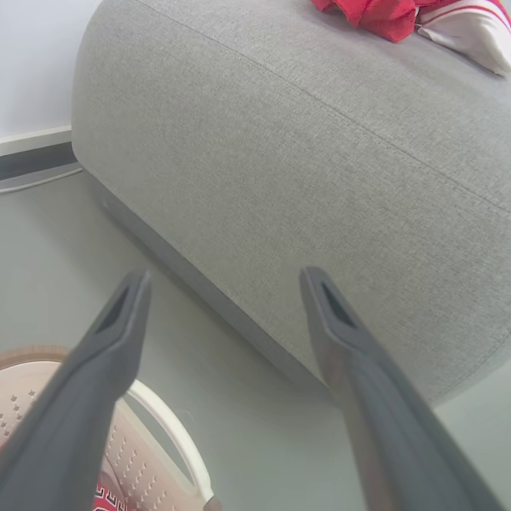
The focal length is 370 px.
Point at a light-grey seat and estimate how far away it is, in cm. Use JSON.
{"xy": [291, 142], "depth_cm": 30.1}
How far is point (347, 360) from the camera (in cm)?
7.6
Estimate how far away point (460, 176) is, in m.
0.26
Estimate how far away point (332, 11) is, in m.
0.38
